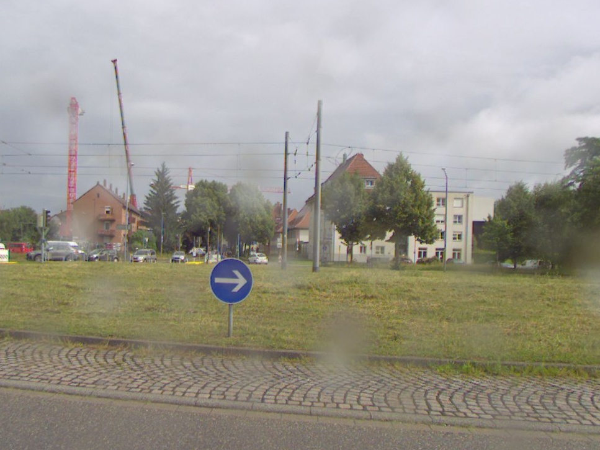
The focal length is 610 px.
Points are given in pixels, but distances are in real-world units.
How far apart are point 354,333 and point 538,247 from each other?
74464 millimetres

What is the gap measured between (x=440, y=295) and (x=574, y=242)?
7055 cm

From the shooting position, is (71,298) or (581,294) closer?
(71,298)

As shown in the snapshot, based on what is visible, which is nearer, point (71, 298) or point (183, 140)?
point (183, 140)

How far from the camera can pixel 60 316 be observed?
8.26 m

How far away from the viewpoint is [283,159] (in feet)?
133

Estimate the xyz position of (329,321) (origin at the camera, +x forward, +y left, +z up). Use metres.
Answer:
(9.07, -0.40, -1.36)

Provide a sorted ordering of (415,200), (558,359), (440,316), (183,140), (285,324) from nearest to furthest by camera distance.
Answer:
1. (558,359)
2. (183,140)
3. (285,324)
4. (440,316)
5. (415,200)

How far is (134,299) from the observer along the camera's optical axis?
35.2 ft

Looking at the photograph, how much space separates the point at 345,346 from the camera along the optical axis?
7.47 meters

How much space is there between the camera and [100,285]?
522 inches

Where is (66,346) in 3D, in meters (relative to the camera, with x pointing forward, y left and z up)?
(7.18, 2.89, -1.45)

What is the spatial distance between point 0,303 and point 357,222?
62.4 metres

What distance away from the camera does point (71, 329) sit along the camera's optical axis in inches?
300

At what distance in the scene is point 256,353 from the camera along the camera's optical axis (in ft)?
25.0

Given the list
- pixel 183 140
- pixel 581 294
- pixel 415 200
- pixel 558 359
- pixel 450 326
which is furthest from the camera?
pixel 415 200

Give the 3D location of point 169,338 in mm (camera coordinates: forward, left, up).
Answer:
(7704, 1678, -1413)

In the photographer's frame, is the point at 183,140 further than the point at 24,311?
No

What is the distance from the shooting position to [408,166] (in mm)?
69189

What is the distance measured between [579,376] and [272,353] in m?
3.22

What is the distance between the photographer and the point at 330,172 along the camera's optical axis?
7948cm

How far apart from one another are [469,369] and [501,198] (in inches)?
2723

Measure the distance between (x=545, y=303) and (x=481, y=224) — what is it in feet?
179
